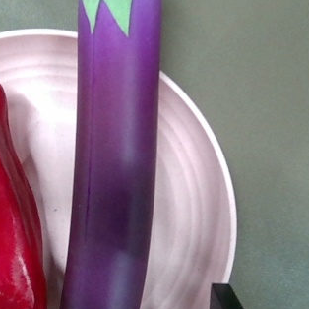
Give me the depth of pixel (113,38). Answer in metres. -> 0.15 metres
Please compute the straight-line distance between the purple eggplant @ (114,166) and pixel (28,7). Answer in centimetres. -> 12 centimetres
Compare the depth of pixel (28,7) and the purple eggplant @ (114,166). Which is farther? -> pixel (28,7)
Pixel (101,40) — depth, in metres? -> 0.15 metres
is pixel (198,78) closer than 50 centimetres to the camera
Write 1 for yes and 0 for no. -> 1
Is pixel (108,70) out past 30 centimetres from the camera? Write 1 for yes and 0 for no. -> 0
